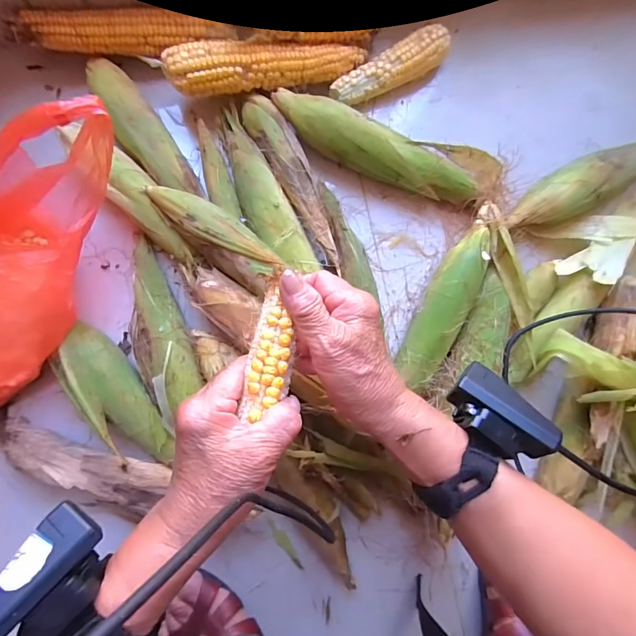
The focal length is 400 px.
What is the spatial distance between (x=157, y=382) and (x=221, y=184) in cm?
21.0

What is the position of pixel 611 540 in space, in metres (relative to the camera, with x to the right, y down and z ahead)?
(0.167, 0.127, 0.227)

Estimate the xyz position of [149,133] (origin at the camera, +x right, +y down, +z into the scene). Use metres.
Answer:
(-0.165, -0.181, 0.390)

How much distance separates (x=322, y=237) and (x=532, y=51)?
0.38 m

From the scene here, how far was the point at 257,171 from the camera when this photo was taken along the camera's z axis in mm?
404

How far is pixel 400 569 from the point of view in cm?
44.5

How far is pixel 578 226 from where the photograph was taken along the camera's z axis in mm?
477

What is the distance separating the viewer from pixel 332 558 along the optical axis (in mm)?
398

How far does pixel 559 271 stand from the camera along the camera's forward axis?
1.501 feet

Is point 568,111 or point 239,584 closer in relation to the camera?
point 239,584

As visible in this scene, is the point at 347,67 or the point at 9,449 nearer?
the point at 9,449

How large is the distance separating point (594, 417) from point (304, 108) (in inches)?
17.38

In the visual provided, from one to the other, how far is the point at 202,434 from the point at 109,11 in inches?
16.53

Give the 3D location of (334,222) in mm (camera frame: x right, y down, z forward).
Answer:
(17, -102, 425)

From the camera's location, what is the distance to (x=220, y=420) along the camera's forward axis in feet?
0.78

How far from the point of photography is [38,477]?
36.9 centimetres

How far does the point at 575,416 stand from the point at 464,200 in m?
0.27

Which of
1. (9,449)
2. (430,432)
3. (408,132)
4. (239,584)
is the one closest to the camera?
(430,432)

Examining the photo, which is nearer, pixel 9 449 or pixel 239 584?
pixel 9 449

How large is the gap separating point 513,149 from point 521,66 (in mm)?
104

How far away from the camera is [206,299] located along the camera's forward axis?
14.66 inches

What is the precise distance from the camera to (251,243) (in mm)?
365

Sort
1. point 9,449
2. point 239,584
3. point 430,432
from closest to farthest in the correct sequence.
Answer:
point 430,432 < point 9,449 < point 239,584
